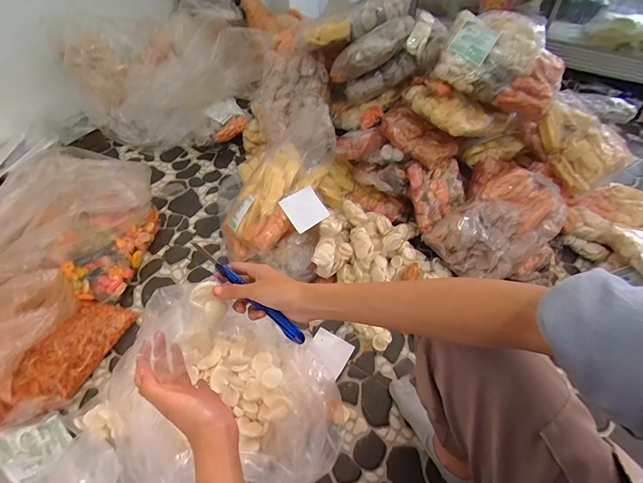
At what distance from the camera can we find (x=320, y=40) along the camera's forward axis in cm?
83.3

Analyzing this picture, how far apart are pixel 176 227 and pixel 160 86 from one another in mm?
440

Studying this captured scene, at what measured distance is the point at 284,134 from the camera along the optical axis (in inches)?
35.77

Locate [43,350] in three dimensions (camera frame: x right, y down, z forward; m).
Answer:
(-0.570, 0.224, 0.683)

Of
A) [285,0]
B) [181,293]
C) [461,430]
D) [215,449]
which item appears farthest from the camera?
[285,0]

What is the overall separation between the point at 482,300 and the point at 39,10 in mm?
1392

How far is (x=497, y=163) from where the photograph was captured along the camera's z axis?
0.835 metres

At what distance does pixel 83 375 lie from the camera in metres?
0.691

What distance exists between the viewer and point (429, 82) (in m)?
0.807

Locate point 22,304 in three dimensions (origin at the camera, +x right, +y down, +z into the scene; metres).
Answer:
(-0.573, 0.121, 0.639)

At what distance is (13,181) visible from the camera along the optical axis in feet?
2.623

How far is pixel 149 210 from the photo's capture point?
0.905 m

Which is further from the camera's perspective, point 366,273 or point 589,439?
point 366,273

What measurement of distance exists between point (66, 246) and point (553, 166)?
117.6 centimetres

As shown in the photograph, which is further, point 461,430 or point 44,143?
point 44,143

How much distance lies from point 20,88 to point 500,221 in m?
1.458

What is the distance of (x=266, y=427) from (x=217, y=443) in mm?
288

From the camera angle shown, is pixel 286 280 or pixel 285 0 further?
pixel 285 0

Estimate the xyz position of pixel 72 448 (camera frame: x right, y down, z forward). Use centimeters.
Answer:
(-43.5, 36.1, 58.1)

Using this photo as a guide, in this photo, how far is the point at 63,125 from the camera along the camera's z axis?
113.6 centimetres

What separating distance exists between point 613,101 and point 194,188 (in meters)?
1.209

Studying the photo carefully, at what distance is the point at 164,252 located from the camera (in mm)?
899

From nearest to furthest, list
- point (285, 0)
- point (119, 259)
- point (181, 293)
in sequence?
point (181, 293), point (119, 259), point (285, 0)
